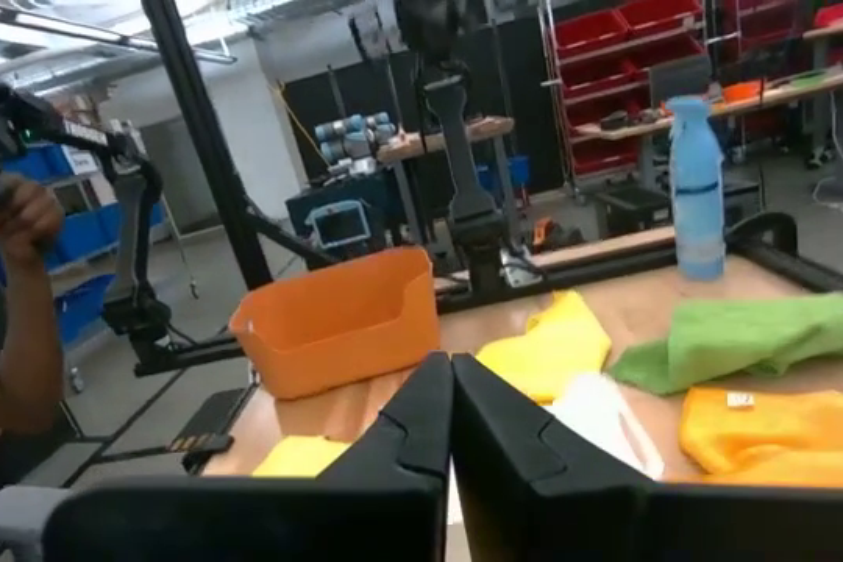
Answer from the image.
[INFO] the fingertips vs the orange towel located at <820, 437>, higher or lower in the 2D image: higher
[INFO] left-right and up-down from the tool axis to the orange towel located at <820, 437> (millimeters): right by 289 and down by 177
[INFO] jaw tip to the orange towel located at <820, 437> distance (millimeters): 395
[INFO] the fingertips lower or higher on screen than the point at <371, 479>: higher
